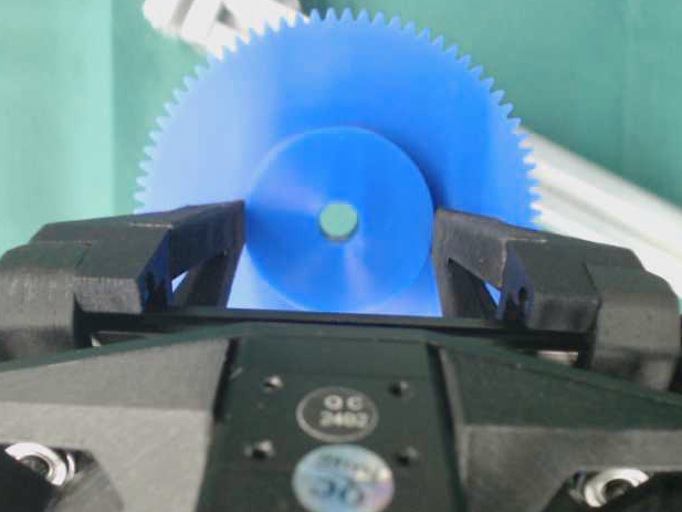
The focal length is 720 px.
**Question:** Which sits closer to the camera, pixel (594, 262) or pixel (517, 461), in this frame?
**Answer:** pixel (517, 461)

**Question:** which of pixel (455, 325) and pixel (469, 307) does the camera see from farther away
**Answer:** pixel (469, 307)

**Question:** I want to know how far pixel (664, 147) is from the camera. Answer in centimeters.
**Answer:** around 34.5 centimetres

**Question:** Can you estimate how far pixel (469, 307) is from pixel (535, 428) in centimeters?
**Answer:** around 8.3 centimetres

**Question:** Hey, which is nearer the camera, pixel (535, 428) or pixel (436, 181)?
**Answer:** pixel (535, 428)

